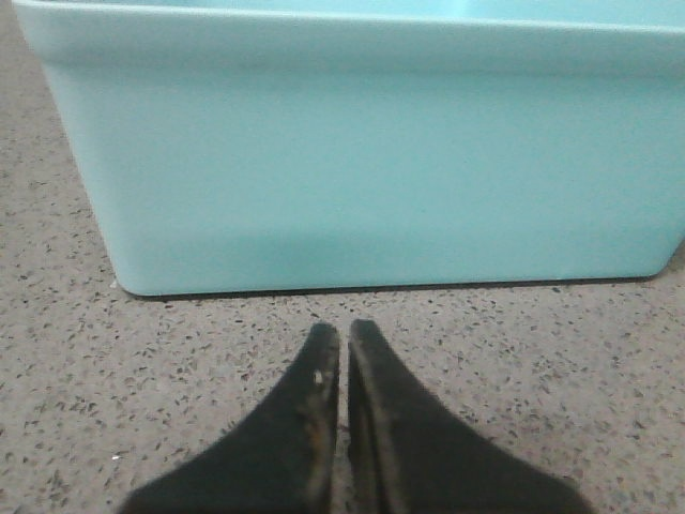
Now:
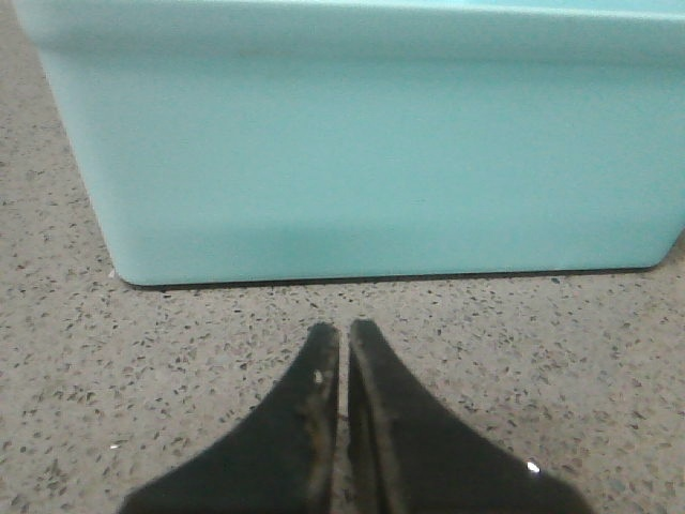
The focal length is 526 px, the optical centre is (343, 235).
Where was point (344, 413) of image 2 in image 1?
[344, 424]
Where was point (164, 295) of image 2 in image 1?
[166, 305]
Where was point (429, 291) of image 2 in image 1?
[430, 301]
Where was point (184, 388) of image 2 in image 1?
[186, 398]
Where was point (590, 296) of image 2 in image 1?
[590, 305]
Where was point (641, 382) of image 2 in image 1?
[642, 392]
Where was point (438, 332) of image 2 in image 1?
[439, 342]
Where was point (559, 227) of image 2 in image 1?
[559, 237]
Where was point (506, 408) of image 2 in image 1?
[507, 418]
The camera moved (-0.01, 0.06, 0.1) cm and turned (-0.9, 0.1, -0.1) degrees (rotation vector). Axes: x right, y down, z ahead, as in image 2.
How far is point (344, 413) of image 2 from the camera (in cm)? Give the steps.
Same point in image 1: (344, 424)
Lens distortion: small
Without the rotation = (344, 424) rotated by (0.9, -0.1, 0.1) degrees = (343, 415)
Disparity in y = 415 − 413 = 2 px, too small to triangulate
Depth ≈ 10.5 cm
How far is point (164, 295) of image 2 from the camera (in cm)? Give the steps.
Same point in image 1: (166, 305)
Lens distortion: small
Without the rotation = (166, 305) rotated by (0.9, -0.1, 0.1) degrees = (165, 296)
Disparity in x = 165 − 164 = 1 px, too small to triangulate
Depth ≈ 18.9 cm
